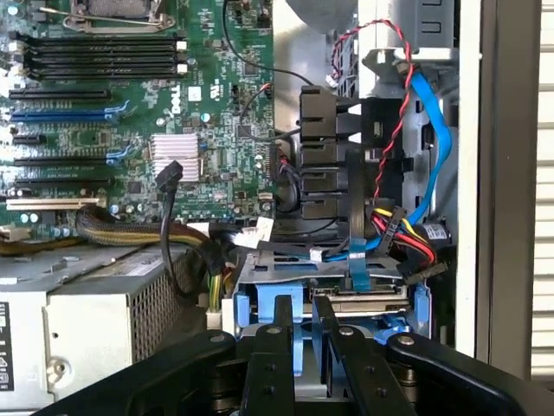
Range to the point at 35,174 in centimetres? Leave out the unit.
32.6
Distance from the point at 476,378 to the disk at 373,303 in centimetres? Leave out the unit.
12.1
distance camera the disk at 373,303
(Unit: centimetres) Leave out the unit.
20.4
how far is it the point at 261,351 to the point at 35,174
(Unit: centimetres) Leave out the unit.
33.4
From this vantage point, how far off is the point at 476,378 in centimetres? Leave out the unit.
8.4
